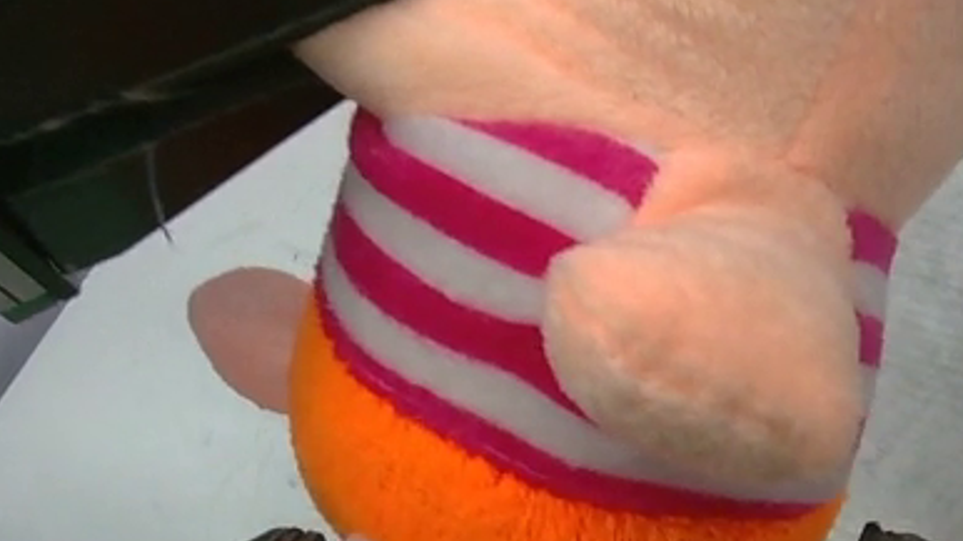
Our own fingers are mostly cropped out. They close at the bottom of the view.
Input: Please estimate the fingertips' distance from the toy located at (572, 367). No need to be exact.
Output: About 0.07 metres
